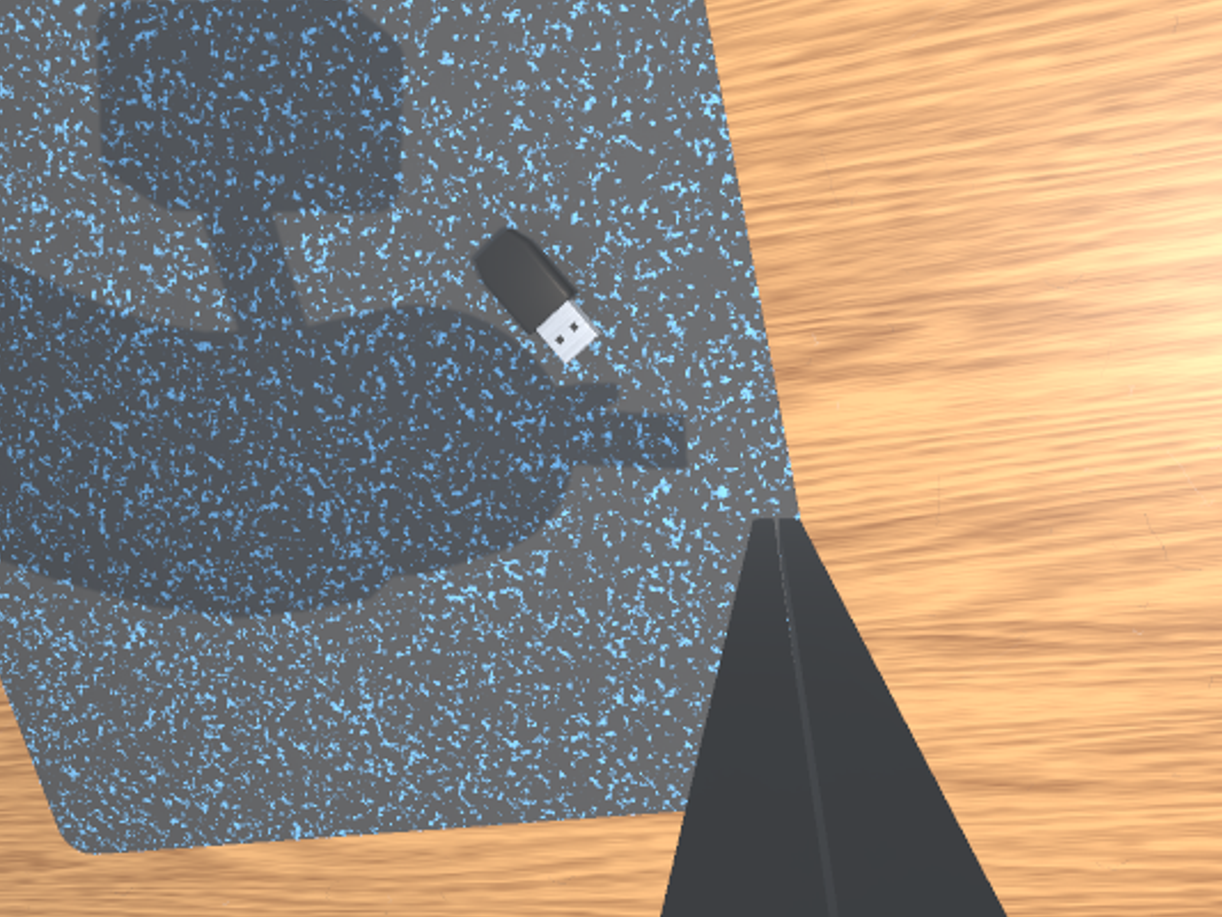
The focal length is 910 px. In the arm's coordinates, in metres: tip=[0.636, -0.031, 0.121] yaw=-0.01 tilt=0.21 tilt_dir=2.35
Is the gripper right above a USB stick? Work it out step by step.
USB stick: pixel (535, 292)
Going straight down, the gripper lands at: (806, 406)
Gap right in the picture ≈ -0.070 m
Gap up in the picture ≈ 0.029 m
Picture right, in the arm's axes = (cos(yaw), sin(yaw)) = (cos(-0.01), sin(-0.01)) = (1.000, -0.010)
Picture up, in the arm's axes = (-sin(yaw), cos(yaw)) = (0.010, 1.000)
Move = gap right × picture right + gap up × picture up = -0.070 × (1.000, -0.010) + 0.029 × (0.010, 1.000) = (-0.070, 0.030) m
New position = tip + move = (0.636, -0.031) + (-0.070, 0.030) = (0.566, -0.001) m
Length of the move = √((-0.070)² + 0.030²) = 0.076 m
Lined up (within 0.02 m)? 0.076 ≥ 0.02, so no
